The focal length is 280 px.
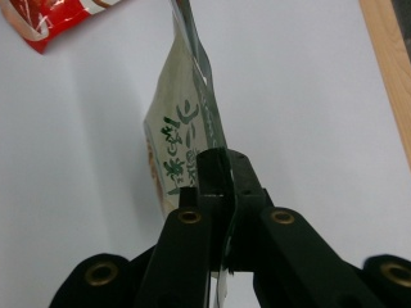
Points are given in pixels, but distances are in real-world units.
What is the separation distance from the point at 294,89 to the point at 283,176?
0.347ft

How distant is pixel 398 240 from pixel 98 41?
0.41 meters

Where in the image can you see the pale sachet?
(181, 143)

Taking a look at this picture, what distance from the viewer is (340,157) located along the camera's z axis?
1.104ft

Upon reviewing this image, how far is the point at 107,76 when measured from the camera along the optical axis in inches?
10.71

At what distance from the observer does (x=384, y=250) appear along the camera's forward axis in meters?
0.33

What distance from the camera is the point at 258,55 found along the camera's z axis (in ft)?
1.07

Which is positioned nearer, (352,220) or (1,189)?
(1,189)

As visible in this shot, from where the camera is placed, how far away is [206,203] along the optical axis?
3.23 inches

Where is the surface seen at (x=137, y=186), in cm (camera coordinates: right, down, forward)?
(-6.6, 3.1, 26.5)

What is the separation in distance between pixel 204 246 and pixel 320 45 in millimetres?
362

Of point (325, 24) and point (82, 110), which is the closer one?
point (82, 110)

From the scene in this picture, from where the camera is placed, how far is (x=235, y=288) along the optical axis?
0.28m

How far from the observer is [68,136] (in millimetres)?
254

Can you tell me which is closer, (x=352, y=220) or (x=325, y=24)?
(x=352, y=220)

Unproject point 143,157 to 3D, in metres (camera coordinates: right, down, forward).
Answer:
(-0.061, 0.003, 0.271)

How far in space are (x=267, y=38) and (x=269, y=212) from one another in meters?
0.31

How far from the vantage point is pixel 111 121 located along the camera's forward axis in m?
0.27
